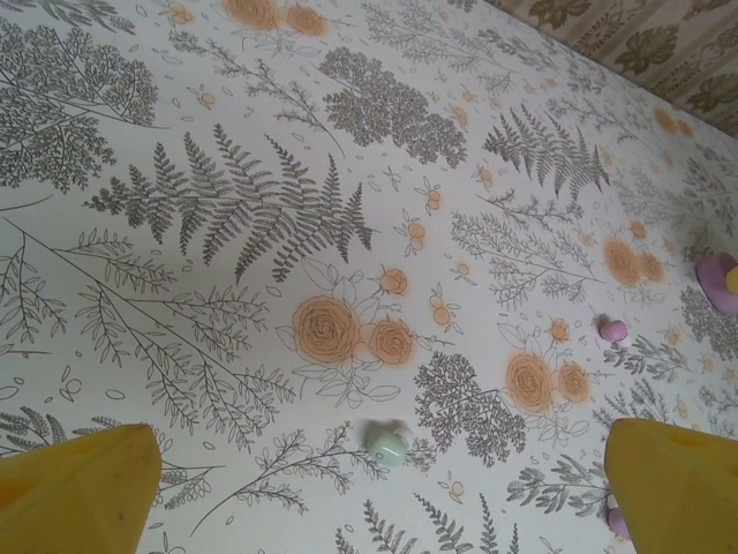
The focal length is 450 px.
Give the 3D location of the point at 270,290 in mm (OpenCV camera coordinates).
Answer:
(-57, 7, 249)

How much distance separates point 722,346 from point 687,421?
0.363 ft

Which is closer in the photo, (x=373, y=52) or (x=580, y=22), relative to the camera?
(x=373, y=52)

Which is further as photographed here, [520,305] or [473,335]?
[520,305]

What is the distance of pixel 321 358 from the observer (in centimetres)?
24.7

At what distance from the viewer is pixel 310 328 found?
0.251 metres

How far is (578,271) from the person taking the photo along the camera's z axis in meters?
0.370

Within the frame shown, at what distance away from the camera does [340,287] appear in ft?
0.881

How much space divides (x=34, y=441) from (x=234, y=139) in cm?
18.6

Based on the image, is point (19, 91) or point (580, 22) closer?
point (19, 91)

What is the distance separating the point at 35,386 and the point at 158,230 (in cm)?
9.0

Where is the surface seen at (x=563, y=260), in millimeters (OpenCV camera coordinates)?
(156, -14, 367)

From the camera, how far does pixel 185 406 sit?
210 millimetres

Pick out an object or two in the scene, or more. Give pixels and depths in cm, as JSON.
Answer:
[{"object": "pink case", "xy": [717, 283], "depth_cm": 43.5}, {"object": "pale greenish-white earbud", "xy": [388, 443], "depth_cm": 23.2}, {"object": "pinkish earbud", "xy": [612, 330], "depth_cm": 34.7}]

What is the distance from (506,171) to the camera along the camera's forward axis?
0.377 metres

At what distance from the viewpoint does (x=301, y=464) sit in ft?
0.730

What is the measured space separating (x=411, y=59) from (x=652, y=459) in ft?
1.207

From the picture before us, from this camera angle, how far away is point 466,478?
10.18 inches
